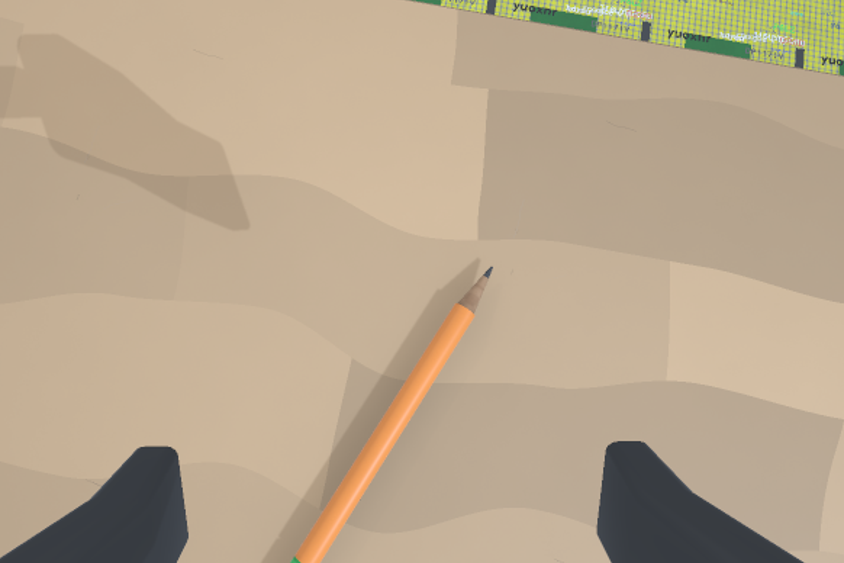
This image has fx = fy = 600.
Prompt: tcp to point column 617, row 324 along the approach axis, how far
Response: 4.4 inches

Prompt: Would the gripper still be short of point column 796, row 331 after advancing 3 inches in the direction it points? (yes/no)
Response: Yes

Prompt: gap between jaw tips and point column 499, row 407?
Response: 4.4 inches

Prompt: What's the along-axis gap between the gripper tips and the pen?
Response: 3.3 inches

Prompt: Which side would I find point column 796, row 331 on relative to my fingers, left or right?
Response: Right

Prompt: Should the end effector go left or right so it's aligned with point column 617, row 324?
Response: Right

